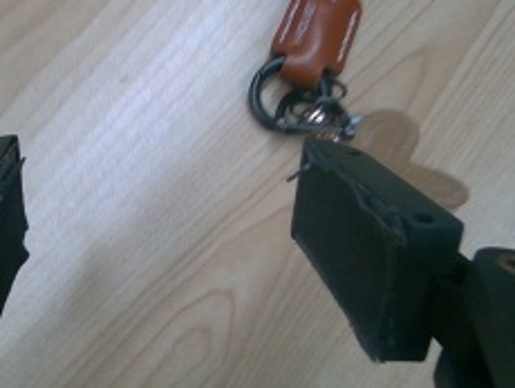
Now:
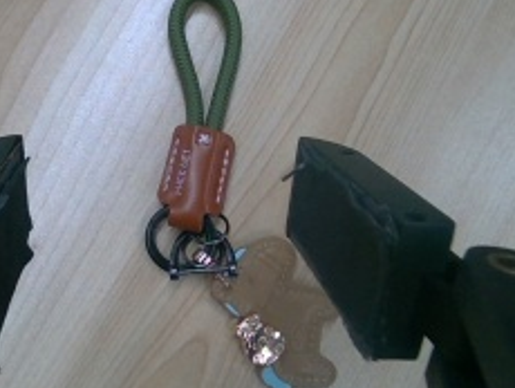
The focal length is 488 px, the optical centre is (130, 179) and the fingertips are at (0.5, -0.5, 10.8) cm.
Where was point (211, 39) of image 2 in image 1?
out of view
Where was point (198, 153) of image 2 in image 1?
[323, 9]
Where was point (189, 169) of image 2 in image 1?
[312, 22]
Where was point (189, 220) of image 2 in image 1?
[305, 73]
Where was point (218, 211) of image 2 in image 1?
[338, 71]
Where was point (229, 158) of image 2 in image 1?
[356, 20]
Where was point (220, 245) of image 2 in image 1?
[334, 107]
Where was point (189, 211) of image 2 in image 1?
[308, 62]
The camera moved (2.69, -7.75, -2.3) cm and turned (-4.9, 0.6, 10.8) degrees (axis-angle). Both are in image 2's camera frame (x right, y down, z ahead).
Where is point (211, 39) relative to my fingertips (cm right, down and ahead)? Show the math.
In image 1: out of view, so can't triangulate
Depth by eye: about 21.2 cm
Right of the camera = (x - centre x) * depth / focal length = (211 - 130) * 21.2 / 488 = 3.5 cm
Down from the camera = (y - centre y) * depth / focal length = (39 - 179) * 21.2 / 488 = -6.1 cm
From the fingertips = (right, down, depth) - fingertips = (3.5, -6.1, 21.2) - (0.5, -0.5, 10.8) = (3.0, -5.6, 10.4) cm
If I closed now, would that point be between the fingertips? no
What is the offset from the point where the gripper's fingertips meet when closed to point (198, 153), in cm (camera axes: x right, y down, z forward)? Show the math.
In image 1: (323, 9)
Lens distortion: small
Corrected for the turn = (323, 9) rotated by (4.9, -0.6, -10.8) degrees = (284, -73)
Shift in y = -73 - 153 = -226 px
Pixels from centre = -73 - 179 = -252 px
Depth = (focal length * move down - pixels from centre * move ahead) / shift = (488 * (-7.75) - (-252) * (-2.3)) / (-226) = (-3782 - 579.6) / (-226) = -4361.6 / (-226) = 19.3 cm
Right of the camera = (x - centre x) * depth / focal length = (198 - 130) * 19.3 / 488 = 2.7 cm
Down from the camera = (y - centre y) * depth / focal length = (153 - 179) * 19.3 / 488 = -1.0 cm
From the fingertips = (right, down, depth) - fingertips = (2.7, -1.0, 19.3) - (0.5, -0.5, 10.8) = (2.2, -0.5, 8.5) cm
If I closed now, would that point be between the fingertips? no
